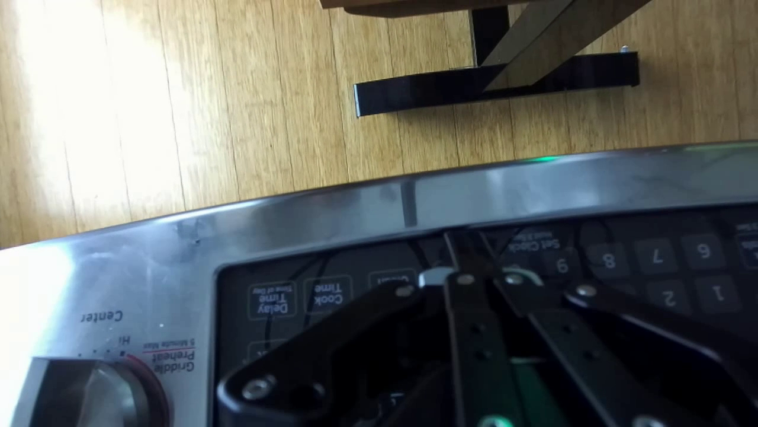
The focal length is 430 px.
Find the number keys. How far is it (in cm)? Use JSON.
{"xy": [657, 255], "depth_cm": 17.5}
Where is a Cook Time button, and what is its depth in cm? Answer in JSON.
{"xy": [328, 296], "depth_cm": 17.4}
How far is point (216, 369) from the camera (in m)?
0.164
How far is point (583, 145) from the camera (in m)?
1.065
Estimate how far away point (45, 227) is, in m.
1.102
